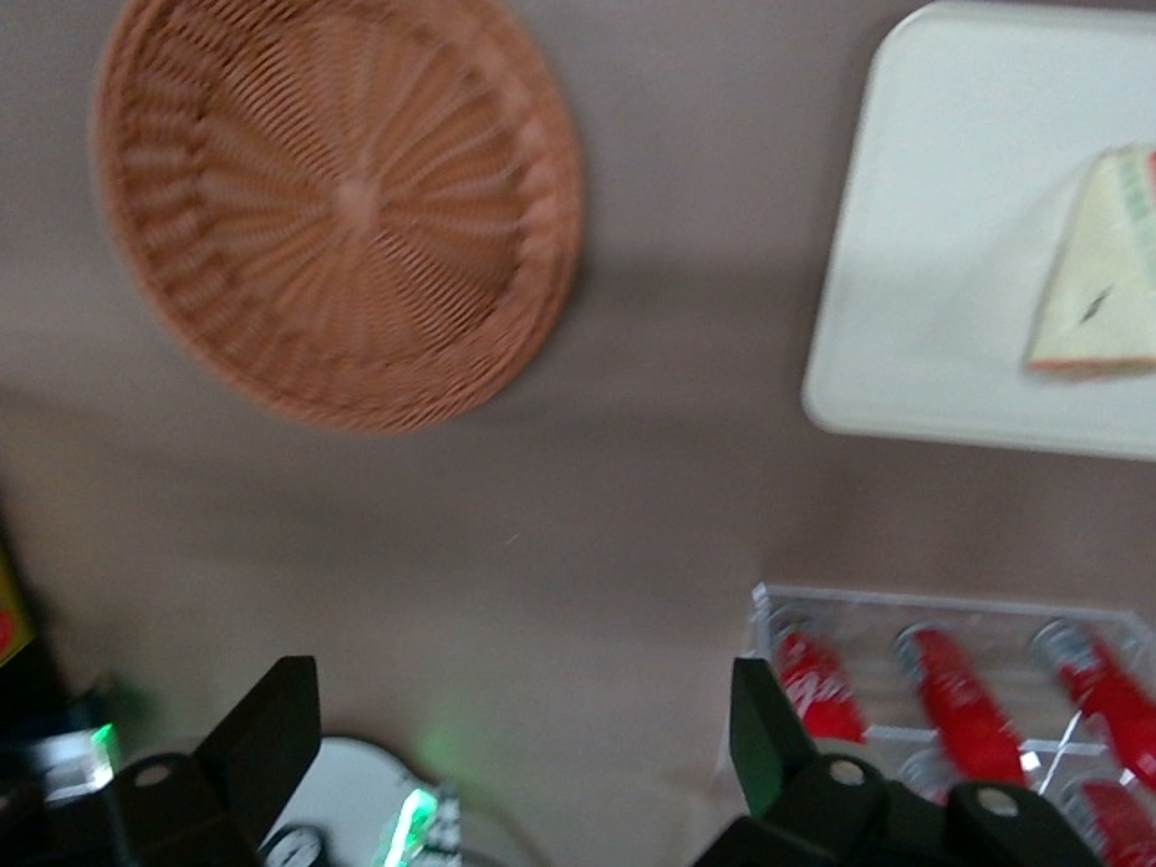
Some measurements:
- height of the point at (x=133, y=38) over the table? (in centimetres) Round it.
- around 5cm
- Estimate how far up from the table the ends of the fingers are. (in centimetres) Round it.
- around 36cm
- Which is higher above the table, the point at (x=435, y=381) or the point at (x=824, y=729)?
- the point at (x=824, y=729)
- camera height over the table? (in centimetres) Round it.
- around 48cm
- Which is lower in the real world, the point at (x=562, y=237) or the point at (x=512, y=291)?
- the point at (x=512, y=291)
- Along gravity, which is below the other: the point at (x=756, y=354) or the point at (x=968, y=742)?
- the point at (x=756, y=354)
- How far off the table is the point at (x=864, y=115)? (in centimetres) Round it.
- around 0cm
